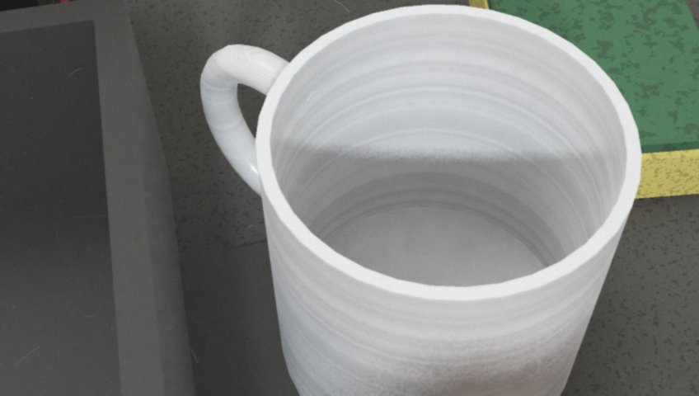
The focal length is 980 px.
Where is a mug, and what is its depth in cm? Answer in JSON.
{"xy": [432, 199], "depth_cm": 29.9}
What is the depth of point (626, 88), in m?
0.299
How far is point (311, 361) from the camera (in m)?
0.241
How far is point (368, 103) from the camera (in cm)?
25.9
